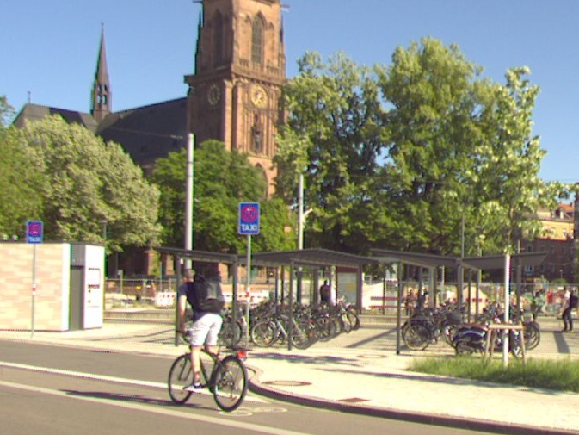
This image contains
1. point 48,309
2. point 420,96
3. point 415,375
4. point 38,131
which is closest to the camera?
point 415,375

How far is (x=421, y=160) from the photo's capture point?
63.5 metres

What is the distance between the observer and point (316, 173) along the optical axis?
67.3 meters

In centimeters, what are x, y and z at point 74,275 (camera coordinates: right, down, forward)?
(-695, 190, 3011)

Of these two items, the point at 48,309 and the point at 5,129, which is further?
the point at 5,129

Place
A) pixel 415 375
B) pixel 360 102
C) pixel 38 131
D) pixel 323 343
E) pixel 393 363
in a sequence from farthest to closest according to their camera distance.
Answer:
pixel 38 131 → pixel 360 102 → pixel 323 343 → pixel 393 363 → pixel 415 375

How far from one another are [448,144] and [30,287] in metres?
43.9

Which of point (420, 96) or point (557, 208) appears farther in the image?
point (420, 96)

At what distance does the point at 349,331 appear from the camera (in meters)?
28.5

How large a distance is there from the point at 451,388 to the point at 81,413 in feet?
18.5

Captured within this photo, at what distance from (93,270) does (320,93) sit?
40403 mm

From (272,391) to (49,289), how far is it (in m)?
18.1

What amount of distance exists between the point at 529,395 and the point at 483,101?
169 ft

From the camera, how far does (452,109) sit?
2634 inches

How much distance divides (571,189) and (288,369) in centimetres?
658

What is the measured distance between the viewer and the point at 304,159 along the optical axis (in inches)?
2643

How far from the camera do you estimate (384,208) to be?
65345 millimetres

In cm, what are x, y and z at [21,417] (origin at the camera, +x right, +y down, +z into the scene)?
(-301, 226, 1048)

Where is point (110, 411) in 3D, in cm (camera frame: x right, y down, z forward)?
(-216, 235, 1111)

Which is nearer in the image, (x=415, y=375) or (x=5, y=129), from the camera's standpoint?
(x=415, y=375)

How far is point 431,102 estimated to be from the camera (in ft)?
209

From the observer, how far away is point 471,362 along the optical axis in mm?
17381

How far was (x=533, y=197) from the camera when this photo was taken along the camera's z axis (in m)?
15.8
